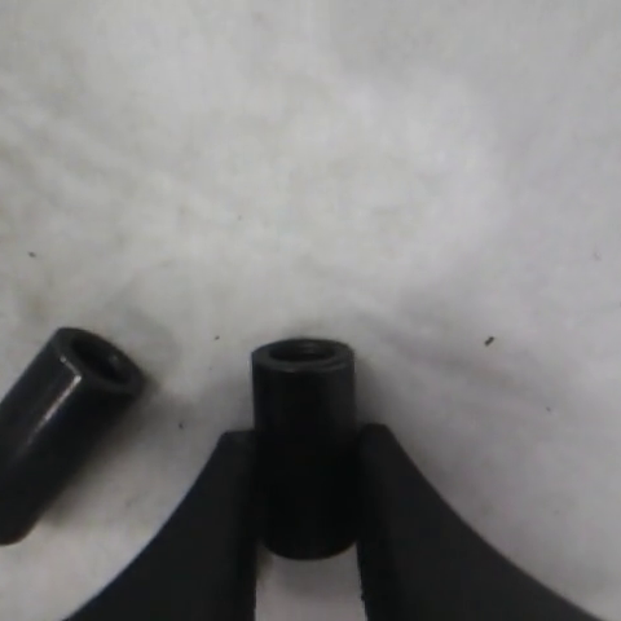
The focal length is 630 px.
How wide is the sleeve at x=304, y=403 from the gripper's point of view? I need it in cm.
1.6 centimeters
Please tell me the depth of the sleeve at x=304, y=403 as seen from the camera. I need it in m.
0.104 meters
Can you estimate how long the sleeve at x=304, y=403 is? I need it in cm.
3.8 centimeters
